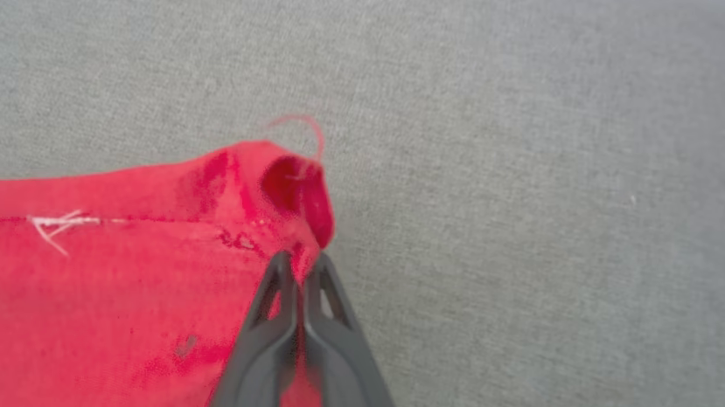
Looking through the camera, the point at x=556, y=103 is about 0.233m away.
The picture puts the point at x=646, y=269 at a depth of 0.203m.
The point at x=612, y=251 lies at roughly 0.205m from the camera.
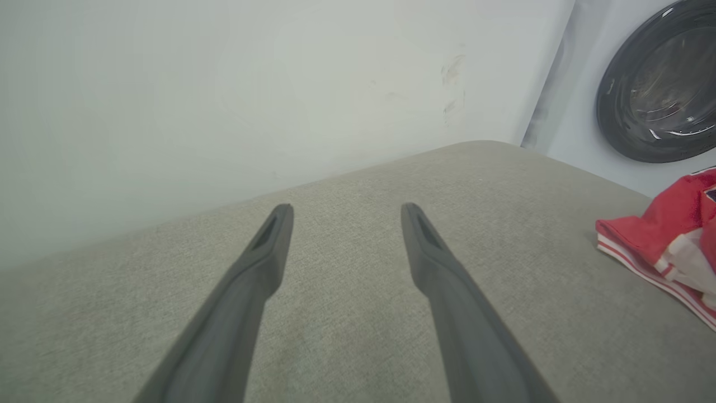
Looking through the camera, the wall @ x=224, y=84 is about 0.406m away.
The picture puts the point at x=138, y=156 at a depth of 0.382m.
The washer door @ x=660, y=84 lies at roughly 0.734m from the camera.
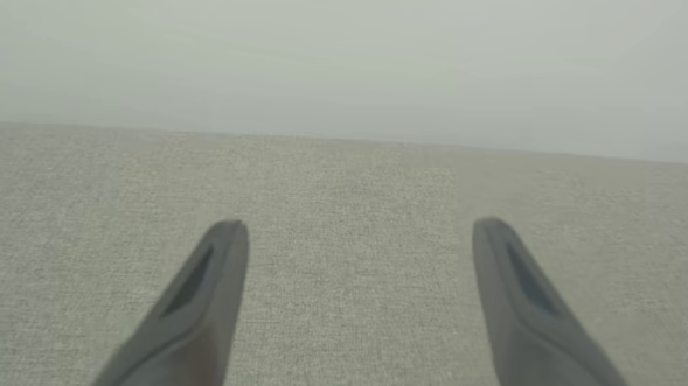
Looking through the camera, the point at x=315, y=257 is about 0.324m away.
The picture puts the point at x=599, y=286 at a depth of 0.318m.
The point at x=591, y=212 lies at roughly 0.385m from the camera.
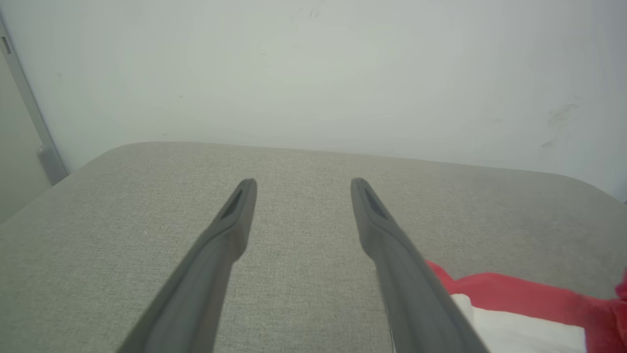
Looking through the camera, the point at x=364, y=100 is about 0.629m away.
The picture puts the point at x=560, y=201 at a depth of 0.422m.
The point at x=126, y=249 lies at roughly 0.256m from the camera.
